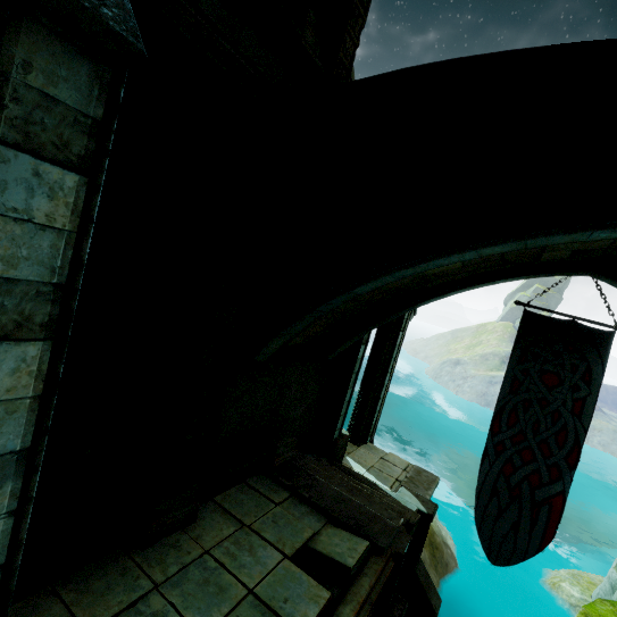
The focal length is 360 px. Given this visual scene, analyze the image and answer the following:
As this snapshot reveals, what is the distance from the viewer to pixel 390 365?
12.7 m

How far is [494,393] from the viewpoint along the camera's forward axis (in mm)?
49669

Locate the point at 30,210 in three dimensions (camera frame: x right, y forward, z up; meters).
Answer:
(-1.70, 2.22, 0.60)

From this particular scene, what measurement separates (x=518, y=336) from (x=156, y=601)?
7.55m

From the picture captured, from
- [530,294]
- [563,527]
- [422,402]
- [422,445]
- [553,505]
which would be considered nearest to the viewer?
[553,505]

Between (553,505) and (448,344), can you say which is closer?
(553,505)

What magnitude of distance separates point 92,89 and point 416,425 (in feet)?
158

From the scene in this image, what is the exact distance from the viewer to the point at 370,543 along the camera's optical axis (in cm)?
617

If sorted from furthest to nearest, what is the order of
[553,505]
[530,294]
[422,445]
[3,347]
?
[530,294] → [422,445] → [553,505] → [3,347]

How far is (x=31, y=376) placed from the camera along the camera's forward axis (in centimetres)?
244

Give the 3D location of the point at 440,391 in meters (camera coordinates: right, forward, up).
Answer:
(19.35, 53.54, -12.00)

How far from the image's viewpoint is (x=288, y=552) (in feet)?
18.0

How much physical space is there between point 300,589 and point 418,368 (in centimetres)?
7114

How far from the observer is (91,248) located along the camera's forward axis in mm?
3646

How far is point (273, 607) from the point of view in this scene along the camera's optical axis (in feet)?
15.1

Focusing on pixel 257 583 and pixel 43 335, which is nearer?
pixel 43 335

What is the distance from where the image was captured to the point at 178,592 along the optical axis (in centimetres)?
447

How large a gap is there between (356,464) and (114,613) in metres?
8.13

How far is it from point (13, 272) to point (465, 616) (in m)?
18.5

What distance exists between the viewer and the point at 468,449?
4294 centimetres

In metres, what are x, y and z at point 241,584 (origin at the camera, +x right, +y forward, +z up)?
(-0.84, 4.81, -3.50)

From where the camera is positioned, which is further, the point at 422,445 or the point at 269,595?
the point at 422,445

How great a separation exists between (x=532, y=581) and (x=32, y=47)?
23348 millimetres
